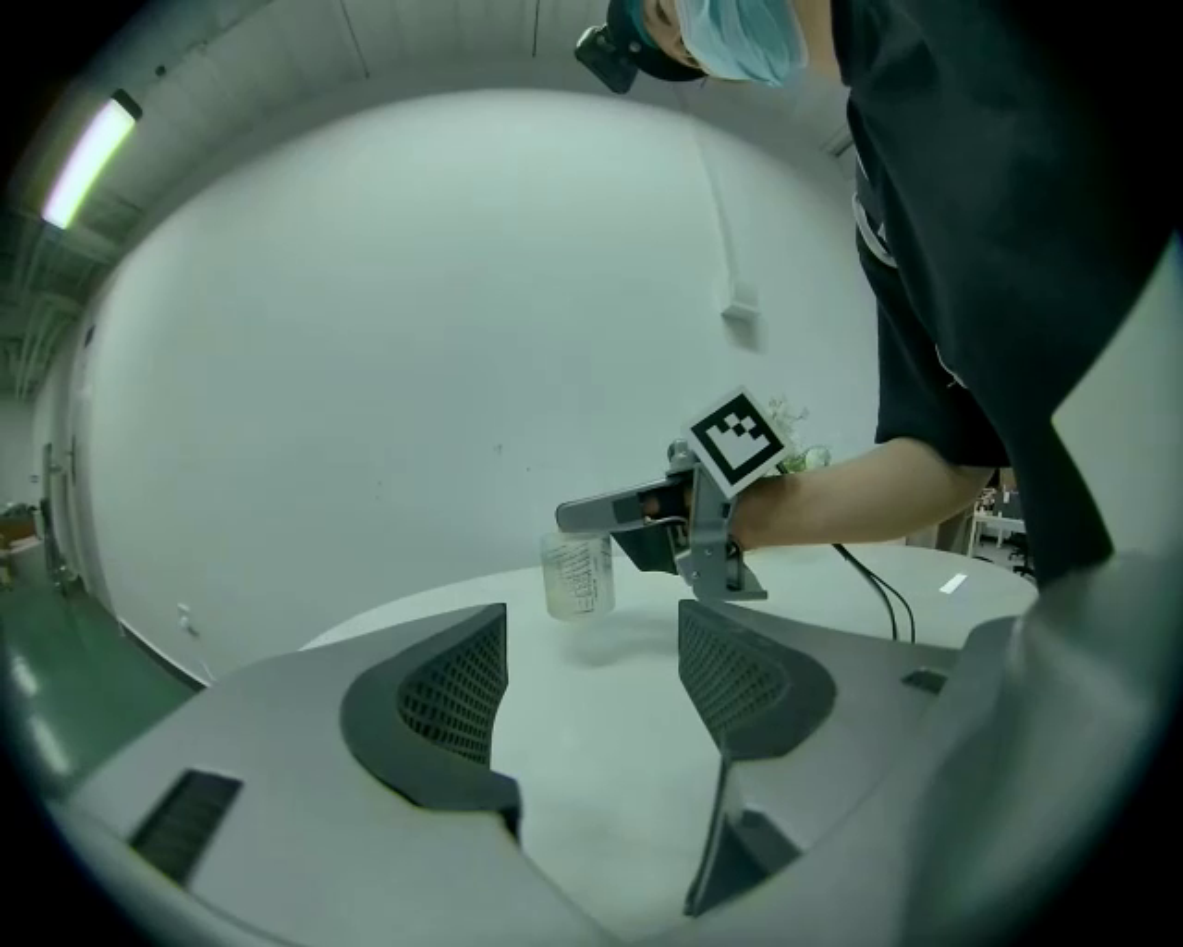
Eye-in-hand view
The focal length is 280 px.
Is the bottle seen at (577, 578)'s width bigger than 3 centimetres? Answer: yep
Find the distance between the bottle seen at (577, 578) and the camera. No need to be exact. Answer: ~0.23 metres
